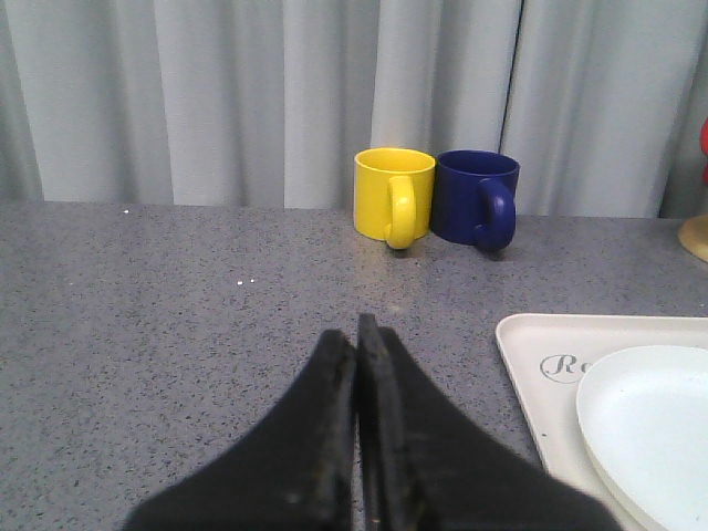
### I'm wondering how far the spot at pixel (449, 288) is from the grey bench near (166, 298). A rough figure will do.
26 cm

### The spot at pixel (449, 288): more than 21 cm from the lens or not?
yes

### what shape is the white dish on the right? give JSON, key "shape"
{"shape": "round"}

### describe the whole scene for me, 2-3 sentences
A dark grey speckled tabletop with a yellow mug and a dark blue mug side by side near the back, in front of a pale grey curtain-like backdrop. On the right there's an off-white tray with a white plate on it, and part of a tan and red item is cut off at the right edge. The dark, blurry gripper pokes in from the bottom centre.

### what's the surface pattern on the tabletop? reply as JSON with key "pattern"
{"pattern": "speckled"}

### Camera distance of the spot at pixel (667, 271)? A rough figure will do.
55 cm

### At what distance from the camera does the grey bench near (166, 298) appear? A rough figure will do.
48 cm

